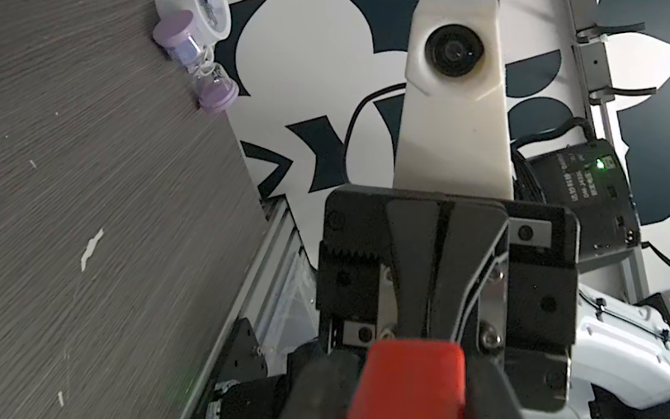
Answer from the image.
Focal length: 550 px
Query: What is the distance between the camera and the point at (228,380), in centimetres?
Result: 56.2 cm
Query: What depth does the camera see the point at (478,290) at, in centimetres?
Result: 18.7 cm
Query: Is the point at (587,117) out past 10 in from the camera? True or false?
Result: True
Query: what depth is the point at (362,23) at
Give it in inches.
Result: 26.2 in
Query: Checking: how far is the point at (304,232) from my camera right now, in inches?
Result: 32.2 in
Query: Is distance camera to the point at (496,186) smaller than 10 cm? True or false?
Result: False
